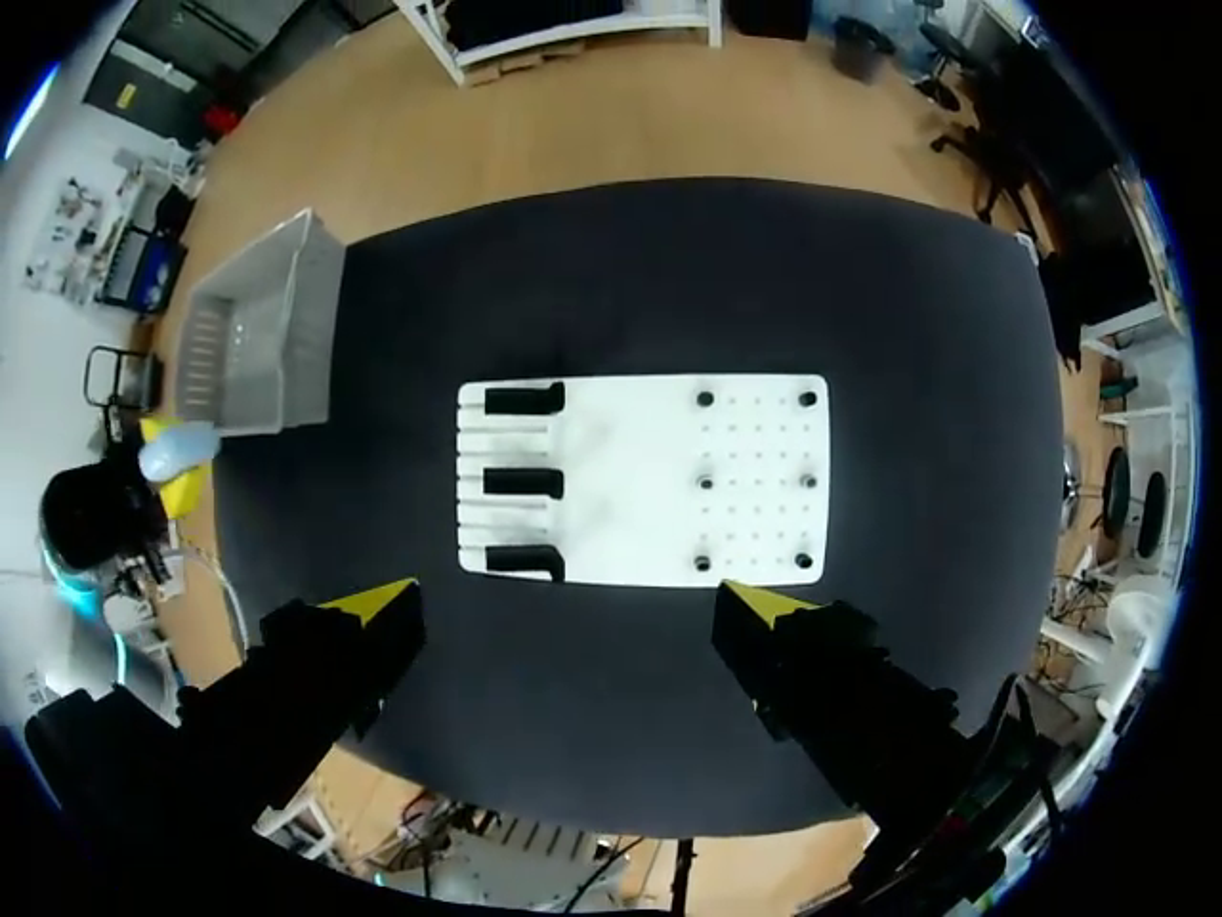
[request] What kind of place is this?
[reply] A workshop or lab
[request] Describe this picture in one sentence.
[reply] Two black gripper arms with yellow tips reach over a dark table holding a white board with black pieces on it, with a cluttered workspace all around.
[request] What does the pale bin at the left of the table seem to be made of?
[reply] It seems to be made of plastic.
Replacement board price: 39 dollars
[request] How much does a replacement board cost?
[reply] A replacement board costs 39 dollars.
[request] Tell me the width of the white board at pixel (652, 490) in the real world. Use centimetres.
[reply] Roughly 15.9 cm.
